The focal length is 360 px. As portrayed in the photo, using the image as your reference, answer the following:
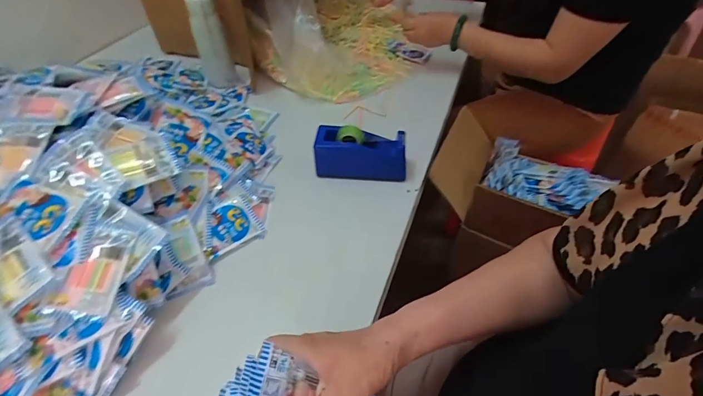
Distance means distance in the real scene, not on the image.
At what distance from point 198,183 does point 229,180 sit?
47 millimetres

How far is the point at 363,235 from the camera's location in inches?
21.77

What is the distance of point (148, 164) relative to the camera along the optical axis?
0.452 meters

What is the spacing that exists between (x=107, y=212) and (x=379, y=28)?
779 mm

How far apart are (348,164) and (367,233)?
114 millimetres

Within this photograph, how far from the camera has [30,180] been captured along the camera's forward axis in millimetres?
416

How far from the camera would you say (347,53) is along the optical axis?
0.814 meters

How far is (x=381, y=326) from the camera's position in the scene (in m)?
0.337

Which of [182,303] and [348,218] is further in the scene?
[348,218]

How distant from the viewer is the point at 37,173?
1.382ft

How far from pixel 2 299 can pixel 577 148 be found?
1.038 m

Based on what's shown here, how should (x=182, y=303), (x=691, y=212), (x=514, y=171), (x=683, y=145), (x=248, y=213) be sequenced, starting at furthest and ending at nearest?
(x=683, y=145), (x=514, y=171), (x=248, y=213), (x=182, y=303), (x=691, y=212)

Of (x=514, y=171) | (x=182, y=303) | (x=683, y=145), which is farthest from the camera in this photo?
(x=683, y=145)

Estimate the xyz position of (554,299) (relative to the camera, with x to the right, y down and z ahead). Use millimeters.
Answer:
(203, 102, 362)

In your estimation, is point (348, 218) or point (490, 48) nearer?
point (348, 218)

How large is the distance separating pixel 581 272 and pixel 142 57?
1025 mm

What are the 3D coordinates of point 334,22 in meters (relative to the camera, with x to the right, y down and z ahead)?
(-0.044, -0.453, 0.933)

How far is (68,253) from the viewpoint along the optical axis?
38.6 centimetres

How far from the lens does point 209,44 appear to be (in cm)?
75.0

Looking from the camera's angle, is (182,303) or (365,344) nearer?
(365,344)

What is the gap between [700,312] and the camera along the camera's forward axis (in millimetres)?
208

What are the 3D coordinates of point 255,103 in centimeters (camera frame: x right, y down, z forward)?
(-20.0, -19.8, 75.5)

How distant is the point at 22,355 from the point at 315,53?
2.052ft
